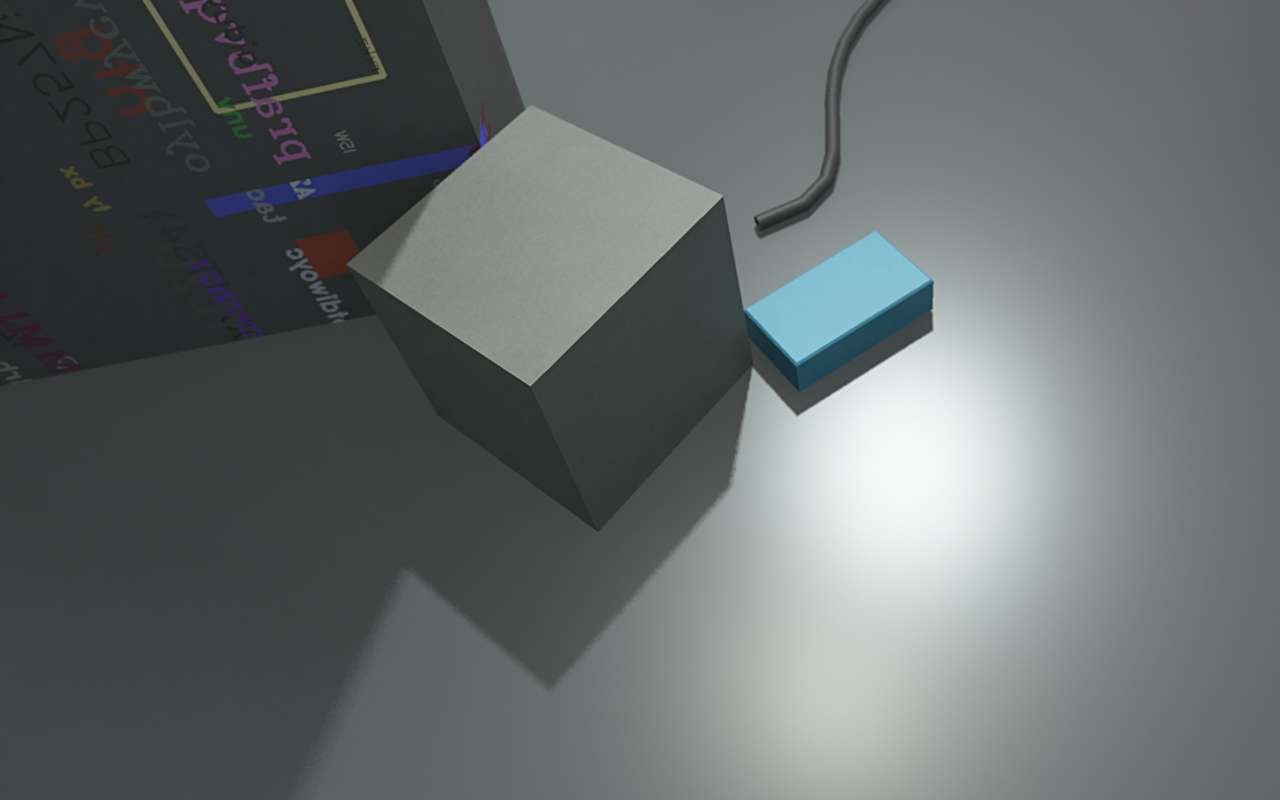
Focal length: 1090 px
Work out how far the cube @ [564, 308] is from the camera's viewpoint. ~7.4 inches
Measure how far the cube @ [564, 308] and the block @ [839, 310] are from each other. ~2.6 inches
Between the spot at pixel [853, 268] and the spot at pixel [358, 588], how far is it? ~4.8 inches
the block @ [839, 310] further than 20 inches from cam no
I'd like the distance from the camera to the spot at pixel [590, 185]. ~8.0 inches
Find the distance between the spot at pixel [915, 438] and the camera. ~8.6 inches
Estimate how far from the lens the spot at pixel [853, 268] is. ~9.1 inches
